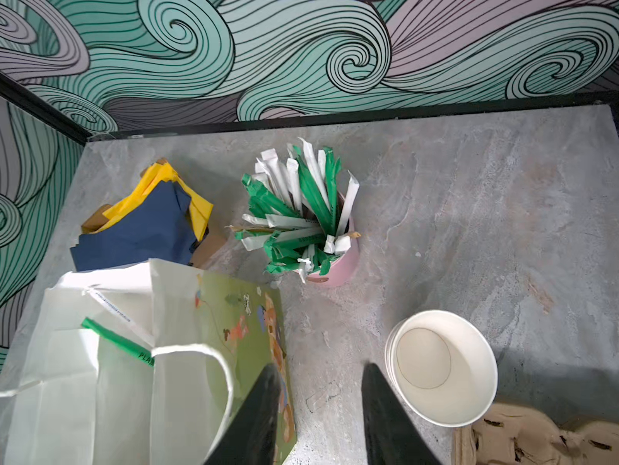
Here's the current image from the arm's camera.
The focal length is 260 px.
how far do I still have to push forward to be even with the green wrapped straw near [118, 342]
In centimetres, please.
12.3 cm
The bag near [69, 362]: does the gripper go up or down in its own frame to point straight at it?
down
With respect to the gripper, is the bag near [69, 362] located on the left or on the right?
left
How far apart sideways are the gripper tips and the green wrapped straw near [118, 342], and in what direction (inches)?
left 7.7 in
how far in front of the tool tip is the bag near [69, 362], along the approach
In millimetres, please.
98 mm
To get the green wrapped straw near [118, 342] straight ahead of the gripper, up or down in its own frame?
down
